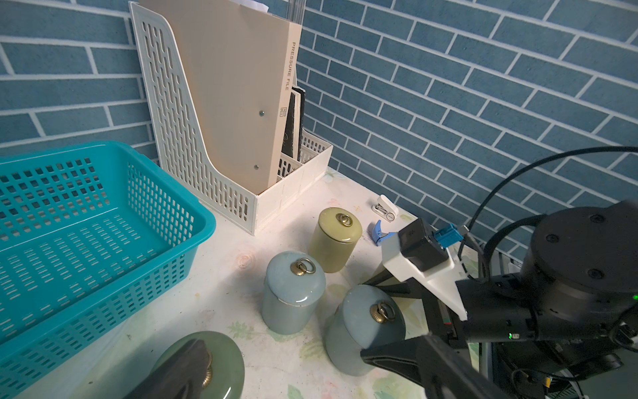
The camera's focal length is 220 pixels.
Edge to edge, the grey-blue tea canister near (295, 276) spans 0.07 metres.
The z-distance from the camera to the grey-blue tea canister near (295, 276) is 0.28 metres.
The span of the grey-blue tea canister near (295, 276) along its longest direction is 0.11 metres.
